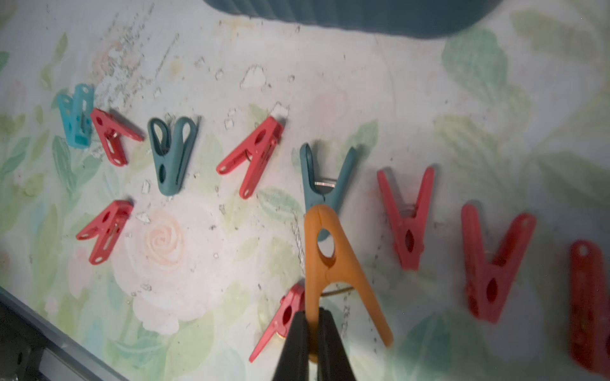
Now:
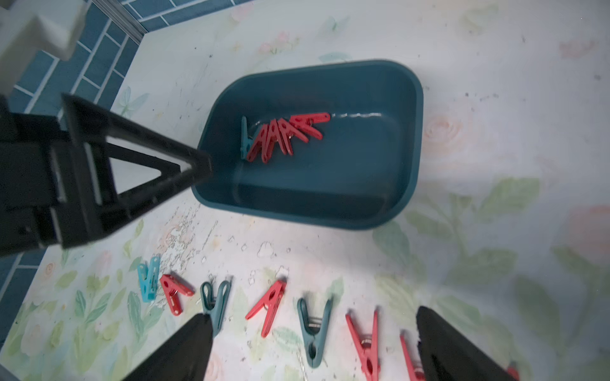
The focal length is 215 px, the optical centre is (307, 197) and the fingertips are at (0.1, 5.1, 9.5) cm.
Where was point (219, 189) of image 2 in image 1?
out of view
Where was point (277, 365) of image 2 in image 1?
[261, 237]
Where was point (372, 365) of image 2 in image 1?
[414, 240]
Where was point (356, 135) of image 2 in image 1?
out of view
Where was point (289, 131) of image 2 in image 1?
out of view
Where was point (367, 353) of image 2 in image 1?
[408, 223]
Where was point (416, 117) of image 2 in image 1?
out of view
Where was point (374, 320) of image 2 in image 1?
[423, 184]
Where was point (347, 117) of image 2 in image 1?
out of view
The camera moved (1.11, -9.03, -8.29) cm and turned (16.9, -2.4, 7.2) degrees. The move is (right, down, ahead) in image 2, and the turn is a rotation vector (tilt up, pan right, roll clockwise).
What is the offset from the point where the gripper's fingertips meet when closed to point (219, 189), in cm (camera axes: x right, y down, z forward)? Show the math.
Match in image 1: out of view, so can't triangulate
Estimated depth ≈ 27.6 cm
Right of the camera = (x − centre x) × depth ÷ focal length = (219 − 307) × 27.6 ÷ 215 = -11.3 cm
Down from the camera = (y − centre y) × depth ÷ focal length = (189 − 197) × 27.6 ÷ 215 = -1.0 cm
Offset = (right, down, depth) − fingertips = (-11.3, -1.0, 27.6) − (0.1, 5.1, 9.5) = (-11.4, -6.1, 18.1) cm
Between the fingers? no
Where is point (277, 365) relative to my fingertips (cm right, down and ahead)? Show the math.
Match in image 1: (261, 237)
Lens distortion: small, but non-square pixels can throw off triangulation
Estimated depth ≈ 22.4 cm
Right of the camera ≈ -3.2 cm
Down from the camera ≈ 16.5 cm
Offset = (right, down, depth) − fingertips = (-3.2, 16.5, 22.4) − (0.1, 5.1, 9.5) = (-3.3, 11.4, 12.9) cm
Between the fingers? no
